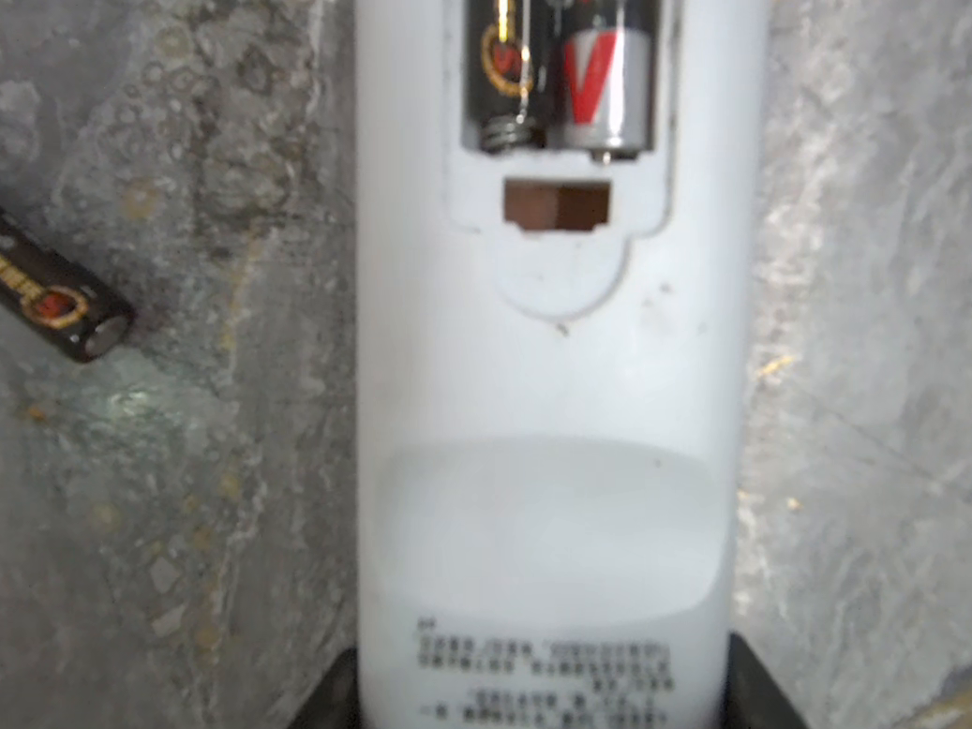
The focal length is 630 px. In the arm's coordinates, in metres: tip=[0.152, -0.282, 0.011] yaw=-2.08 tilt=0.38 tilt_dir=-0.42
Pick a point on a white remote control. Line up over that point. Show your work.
White remote control: pixel (552, 369)
Spot straight below the gripper: (530, 683)
Offset right in the image ≈ 0.004 m
Offset up in the image ≈ 0.047 m
Image right, in the arm's axes = (cos(yaw), sin(yaw)) = (cos(-2.08), sin(-2.08)) = (-0.487, -0.873)
Image up, in the arm's axes = (-sin(yaw), cos(yaw)) = (0.873, -0.487)
Move = offset right × image right + offset up × image up = 0.004 × (-0.487, -0.873) + 0.047 × (0.873, -0.487) = (0.039, -0.026) m
New position = tip + move = (0.152, -0.282) + (0.039, -0.026) = (0.191, -0.308) m
Distance to move = √(0.039² + (-0.026)²) = 0.047 m
Already lined up (within 0.02 m)? 0.047 ≥ 0.02, so no
